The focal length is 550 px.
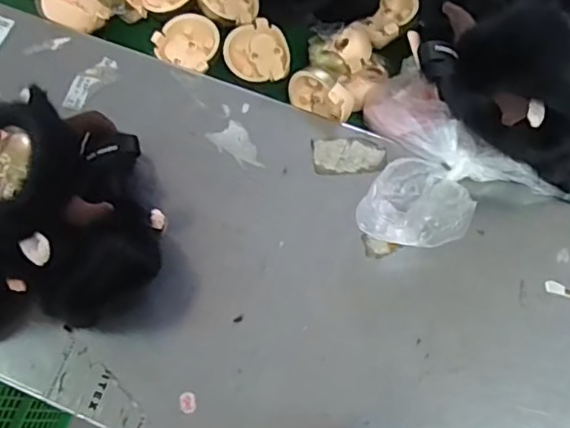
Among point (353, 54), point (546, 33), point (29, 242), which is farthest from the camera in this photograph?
point (353, 54)

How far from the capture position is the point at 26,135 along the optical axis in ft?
1.058

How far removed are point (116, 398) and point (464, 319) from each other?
21.6 cm

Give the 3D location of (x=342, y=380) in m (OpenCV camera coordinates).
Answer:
(0.035, 0.101, 0.319)

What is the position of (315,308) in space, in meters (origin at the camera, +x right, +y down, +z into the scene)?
(0.020, 0.060, 0.339)

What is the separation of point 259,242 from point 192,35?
0.184 m

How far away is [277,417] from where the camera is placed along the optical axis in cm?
31.7

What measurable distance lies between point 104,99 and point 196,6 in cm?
10.4

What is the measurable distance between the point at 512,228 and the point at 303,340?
15.0 centimetres

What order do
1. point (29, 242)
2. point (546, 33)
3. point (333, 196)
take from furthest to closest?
point (333, 196) → point (29, 242) → point (546, 33)

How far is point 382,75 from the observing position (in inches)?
16.33

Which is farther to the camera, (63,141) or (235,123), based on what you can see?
(235,123)

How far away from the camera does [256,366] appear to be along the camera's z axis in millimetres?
332

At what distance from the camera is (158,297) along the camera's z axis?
0.358 meters

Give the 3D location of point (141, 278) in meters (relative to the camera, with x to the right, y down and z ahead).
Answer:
(-0.080, 0.039, 0.325)

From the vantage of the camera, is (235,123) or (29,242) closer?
(29,242)

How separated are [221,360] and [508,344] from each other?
174 millimetres

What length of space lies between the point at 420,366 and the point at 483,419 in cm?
4.7

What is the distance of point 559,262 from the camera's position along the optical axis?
0.328 metres

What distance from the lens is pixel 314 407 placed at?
316 millimetres

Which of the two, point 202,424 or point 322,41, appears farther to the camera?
point 322,41

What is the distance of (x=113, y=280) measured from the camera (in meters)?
0.312

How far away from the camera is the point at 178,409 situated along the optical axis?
12.87 inches
